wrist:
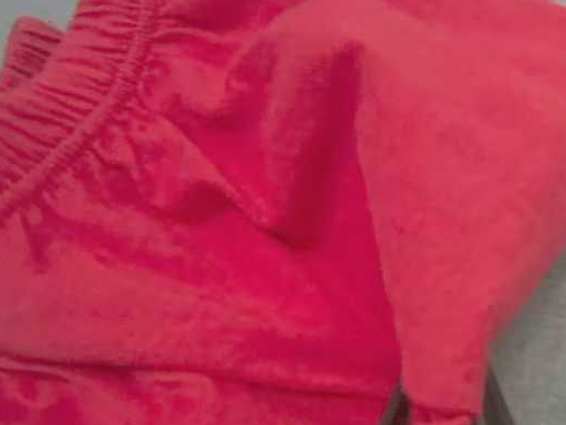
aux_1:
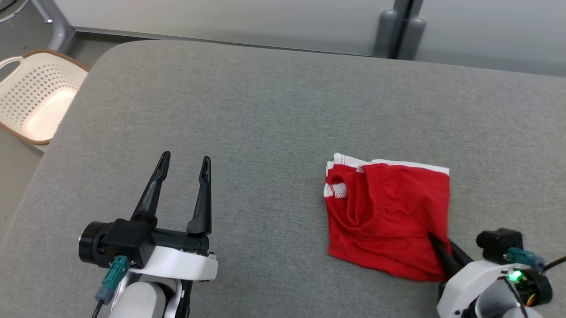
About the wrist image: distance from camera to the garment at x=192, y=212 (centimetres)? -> 13.0
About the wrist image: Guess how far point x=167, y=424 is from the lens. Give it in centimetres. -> 11.2
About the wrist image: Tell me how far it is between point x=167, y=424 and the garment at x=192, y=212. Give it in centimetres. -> 4.5
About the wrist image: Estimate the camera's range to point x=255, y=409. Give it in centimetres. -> 10.9
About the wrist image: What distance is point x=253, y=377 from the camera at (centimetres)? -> 11.2
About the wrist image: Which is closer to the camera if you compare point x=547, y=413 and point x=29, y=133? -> point x=547, y=413
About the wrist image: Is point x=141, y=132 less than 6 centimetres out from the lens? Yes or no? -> no
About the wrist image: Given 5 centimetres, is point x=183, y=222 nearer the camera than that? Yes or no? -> no
